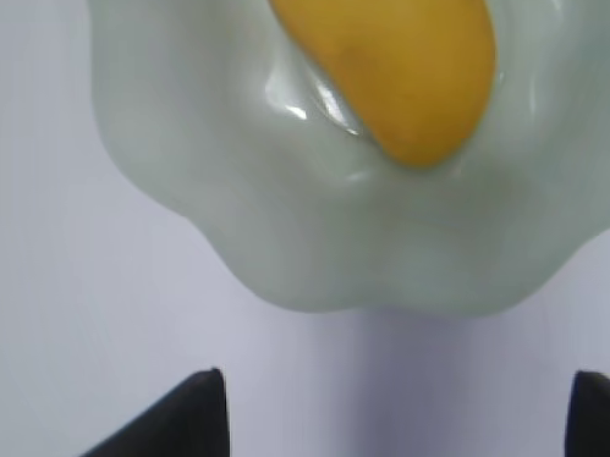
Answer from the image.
Measured along the approach axis, the fingertips are short of the yellow mango by 10.1 cm.
The side-to-side move that centers the gripper on the yellow mango is 0.5 cm to the right.
In the gripper's own frame, the yellow mango's up/down displacement from the approach line is 6.5 cm up.
